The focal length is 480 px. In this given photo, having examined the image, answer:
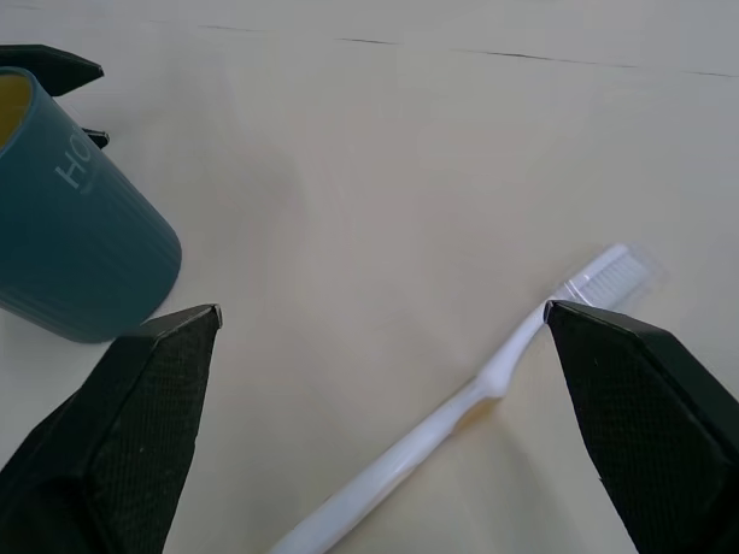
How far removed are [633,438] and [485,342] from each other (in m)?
0.093

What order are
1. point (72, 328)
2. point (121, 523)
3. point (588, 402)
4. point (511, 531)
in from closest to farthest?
1. point (121, 523)
2. point (588, 402)
3. point (511, 531)
4. point (72, 328)

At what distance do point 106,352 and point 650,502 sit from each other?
0.082 m

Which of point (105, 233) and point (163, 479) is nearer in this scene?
point (163, 479)

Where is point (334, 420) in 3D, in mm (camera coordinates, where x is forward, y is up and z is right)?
(156, -48, -12)

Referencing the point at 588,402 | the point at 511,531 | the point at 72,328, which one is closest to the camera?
the point at 588,402

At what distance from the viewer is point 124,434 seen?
6.0 centimetres

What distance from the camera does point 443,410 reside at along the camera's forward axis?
0.148 m

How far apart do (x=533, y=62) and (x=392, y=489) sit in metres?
0.231

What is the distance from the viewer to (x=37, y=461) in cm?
5.4

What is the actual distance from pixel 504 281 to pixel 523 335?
2.6cm

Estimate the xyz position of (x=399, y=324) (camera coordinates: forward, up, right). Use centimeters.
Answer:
(17.5, -1.7, 1.1)

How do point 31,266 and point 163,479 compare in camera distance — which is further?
point 31,266

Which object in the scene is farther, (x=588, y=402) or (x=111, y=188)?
(x=111, y=188)

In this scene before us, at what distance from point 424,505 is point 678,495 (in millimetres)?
90

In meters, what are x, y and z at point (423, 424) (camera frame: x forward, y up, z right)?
(0.146, -0.045, 0.017)

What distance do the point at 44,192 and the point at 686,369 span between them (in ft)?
0.551

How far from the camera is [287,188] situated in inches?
9.19

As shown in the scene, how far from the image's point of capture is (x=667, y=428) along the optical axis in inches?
2.54

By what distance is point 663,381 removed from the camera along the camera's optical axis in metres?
0.066

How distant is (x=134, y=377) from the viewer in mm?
65

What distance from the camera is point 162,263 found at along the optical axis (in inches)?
7.89

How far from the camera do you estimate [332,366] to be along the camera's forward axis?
6.68 inches
